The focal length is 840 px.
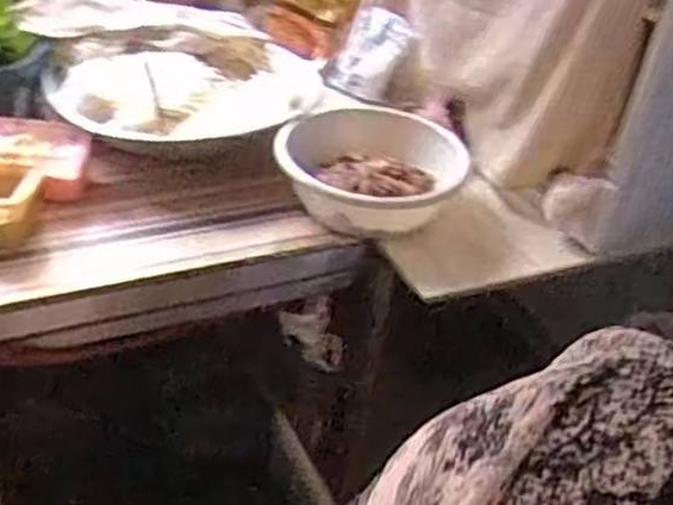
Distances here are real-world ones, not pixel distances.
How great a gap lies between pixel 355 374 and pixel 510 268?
1.021ft

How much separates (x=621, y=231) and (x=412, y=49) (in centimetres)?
44.2

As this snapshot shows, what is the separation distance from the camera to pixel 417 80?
52.14 inches

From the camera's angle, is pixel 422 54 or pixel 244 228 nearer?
pixel 244 228

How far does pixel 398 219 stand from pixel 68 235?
422 mm

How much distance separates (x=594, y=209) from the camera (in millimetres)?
1100

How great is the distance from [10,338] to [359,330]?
0.497 m

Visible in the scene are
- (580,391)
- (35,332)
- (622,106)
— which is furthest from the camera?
(622,106)

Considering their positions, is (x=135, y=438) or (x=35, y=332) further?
(x=135, y=438)

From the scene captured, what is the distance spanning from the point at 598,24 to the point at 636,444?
93.6 centimetres

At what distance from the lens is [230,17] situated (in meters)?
1.352

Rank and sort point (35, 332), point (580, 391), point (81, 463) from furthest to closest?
1. point (81, 463)
2. point (35, 332)
3. point (580, 391)

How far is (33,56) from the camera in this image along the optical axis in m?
1.258

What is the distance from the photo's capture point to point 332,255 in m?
1.110

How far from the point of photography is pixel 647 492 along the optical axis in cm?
20.7

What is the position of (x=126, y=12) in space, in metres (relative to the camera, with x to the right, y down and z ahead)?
(-0.333, -0.381, 1.322)

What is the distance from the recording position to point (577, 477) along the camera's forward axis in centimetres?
21.7

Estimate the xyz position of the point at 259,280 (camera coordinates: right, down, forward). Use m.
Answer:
(-0.101, 0.036, 1.090)

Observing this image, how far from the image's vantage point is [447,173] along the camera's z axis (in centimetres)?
113.9

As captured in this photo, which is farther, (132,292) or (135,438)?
(135,438)

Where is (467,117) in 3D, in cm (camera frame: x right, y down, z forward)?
(19.7, -20.4, 128.2)

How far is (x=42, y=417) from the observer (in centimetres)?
117.8

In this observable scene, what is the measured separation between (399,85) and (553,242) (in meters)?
0.388
